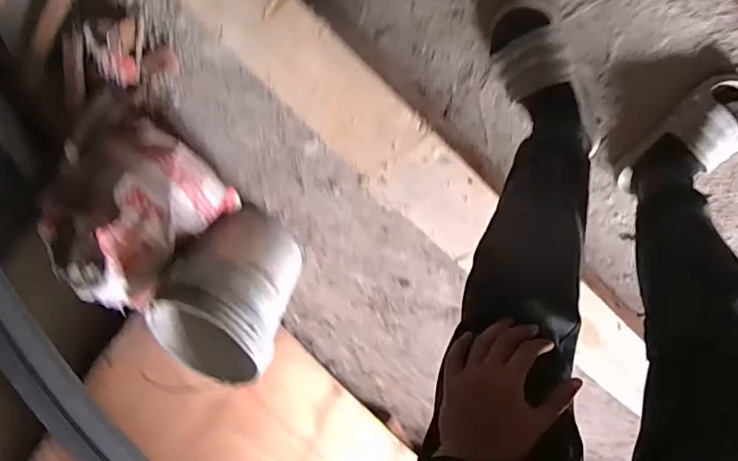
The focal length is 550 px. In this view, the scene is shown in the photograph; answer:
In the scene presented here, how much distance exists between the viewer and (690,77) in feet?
2.338

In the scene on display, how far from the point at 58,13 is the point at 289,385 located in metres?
1.162

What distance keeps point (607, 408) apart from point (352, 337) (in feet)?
2.558

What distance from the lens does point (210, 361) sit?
4.100 feet

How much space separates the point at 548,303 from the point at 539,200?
0.153 metres

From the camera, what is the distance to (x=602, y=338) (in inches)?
41.75

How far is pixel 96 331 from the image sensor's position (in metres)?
1.199

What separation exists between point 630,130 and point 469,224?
12.83 inches

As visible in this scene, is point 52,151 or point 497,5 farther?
point 52,151

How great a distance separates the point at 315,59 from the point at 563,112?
396 millimetres

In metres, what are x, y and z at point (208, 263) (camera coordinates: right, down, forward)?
(-0.382, 0.079, 1.257)

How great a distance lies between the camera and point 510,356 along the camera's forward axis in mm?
505

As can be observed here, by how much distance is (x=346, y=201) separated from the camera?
1.178 m

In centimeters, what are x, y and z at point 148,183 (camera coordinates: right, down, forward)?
(-48.1, -9.3, 111.6)

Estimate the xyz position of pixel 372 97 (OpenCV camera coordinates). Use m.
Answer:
(0.001, -0.208, 0.853)

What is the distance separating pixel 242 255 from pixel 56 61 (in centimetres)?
64.9

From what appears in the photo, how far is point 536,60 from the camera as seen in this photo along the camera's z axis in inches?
28.68

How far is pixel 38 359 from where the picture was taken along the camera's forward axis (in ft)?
3.252

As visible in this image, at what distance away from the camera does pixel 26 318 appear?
3.239ft
